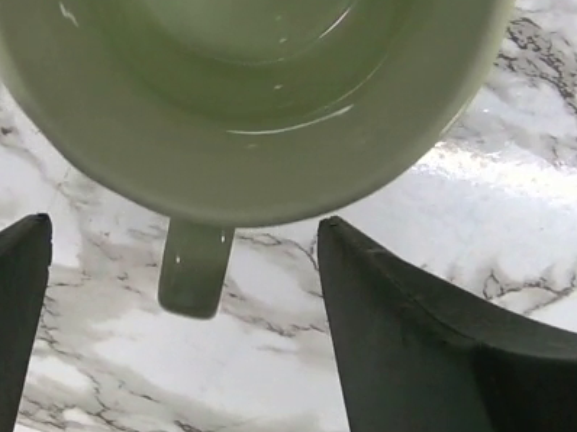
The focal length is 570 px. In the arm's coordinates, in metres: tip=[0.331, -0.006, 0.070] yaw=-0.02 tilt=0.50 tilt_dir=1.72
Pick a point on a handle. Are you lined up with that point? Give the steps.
Handle: pixel (197, 250)
Where the gripper would land: (182, 230)
Error right in the picture: about 0.007 m
Error up in the picture: about 0.009 m, after correcting for the viewing angle (in raw pixels, the point is below the landing spot)
Picture right, in the arm's axes = (cos(yaw), sin(yaw)) = (cos(-0.02), sin(-0.02)) = (1.000, -0.020)
Picture up, in the arm's axes = (-sin(yaw), cos(yaw)) = (0.020, 1.000)
Move = error right * picture right + error up * picture up = 0.007 * (1.000, -0.020) + 0.009 * (0.020, 1.000) = (0.007, 0.009) m
New position = tip + move = (0.331, -0.006) + (0.007, 0.009) = (0.338, 0.003) m
Distance to move = sqrt(0.007^2 + 0.009^2) = 0.011 m
Lined up (within 0.02 m)? 0.011 < 0.02, so yes
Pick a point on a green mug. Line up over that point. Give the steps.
Green mug: pixel (247, 3)
Where the gripper would land: (182, 230)
Error right in the picture: about 0.014 m
Error up in the picture: about 0.053 m
Picture right, in the arm's axes = (cos(yaw), sin(yaw)) = (cos(-0.02), sin(-0.02)) = (1.000, -0.020)
Picture up, in the arm's axes = (-sin(yaw), cos(yaw)) = (0.020, 1.000)
Move = error right * picture right + error up * picture up = 0.014 * (1.000, -0.020) + 0.053 * (0.020, 1.000) = (0.015, 0.053) m
New position = tip + move = (0.331, -0.006) + (0.015, 0.053) = (0.346, 0.047) m
Distance to move = sqrt(0.015^2 + 0.053^2) = 0.055 m
Lined up before moving (within 0.02 m)? 0.055 >= 0.02, so no
